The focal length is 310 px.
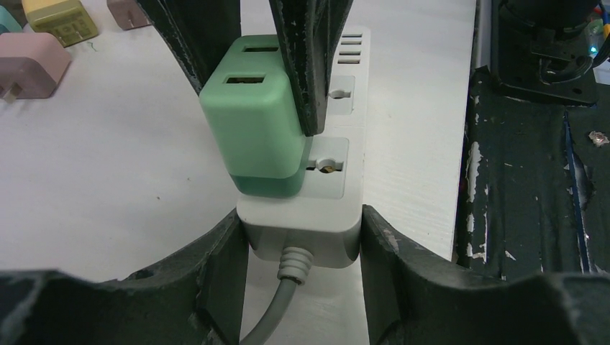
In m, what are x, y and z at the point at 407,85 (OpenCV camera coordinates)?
(0.075, -0.067, 0.238)

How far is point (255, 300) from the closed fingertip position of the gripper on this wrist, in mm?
53

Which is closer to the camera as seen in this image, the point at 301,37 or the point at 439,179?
the point at 301,37

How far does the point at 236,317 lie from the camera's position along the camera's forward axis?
11.2 centimetres

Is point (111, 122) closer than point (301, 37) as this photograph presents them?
No

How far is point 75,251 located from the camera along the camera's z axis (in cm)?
17.0

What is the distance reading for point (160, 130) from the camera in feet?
0.705

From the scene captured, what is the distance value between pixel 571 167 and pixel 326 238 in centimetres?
18.2

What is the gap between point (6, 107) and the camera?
0.227 meters

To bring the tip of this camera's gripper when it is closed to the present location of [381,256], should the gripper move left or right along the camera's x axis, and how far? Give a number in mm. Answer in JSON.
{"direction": "right", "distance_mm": 25}

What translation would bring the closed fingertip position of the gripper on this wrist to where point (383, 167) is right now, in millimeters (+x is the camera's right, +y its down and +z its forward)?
(49, -22, 49)

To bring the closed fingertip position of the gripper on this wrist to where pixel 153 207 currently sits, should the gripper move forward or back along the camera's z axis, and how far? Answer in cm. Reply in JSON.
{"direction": "forward", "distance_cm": 3.5}

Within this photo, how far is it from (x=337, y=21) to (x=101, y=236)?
170 mm

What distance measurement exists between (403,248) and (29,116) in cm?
27.2

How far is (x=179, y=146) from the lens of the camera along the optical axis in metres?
0.207

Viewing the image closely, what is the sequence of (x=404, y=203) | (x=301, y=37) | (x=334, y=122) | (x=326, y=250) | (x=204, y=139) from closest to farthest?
(x=301, y=37) → (x=326, y=250) → (x=334, y=122) → (x=404, y=203) → (x=204, y=139)

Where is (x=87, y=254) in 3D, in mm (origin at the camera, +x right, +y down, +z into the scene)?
(-123, 44, 169)

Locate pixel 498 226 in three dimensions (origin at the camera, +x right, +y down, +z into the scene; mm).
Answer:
(108, 30, 177)

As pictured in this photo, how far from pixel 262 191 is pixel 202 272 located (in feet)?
0.138

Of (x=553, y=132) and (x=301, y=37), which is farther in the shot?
(x=553, y=132)

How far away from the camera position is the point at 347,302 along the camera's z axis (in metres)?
0.157

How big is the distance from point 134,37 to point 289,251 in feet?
0.836

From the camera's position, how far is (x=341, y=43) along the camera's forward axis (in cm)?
19.4

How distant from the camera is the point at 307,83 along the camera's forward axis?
92mm

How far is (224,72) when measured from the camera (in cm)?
9.5

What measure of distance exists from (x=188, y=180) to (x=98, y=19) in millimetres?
210

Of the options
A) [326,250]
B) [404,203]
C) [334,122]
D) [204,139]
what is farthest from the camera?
[204,139]
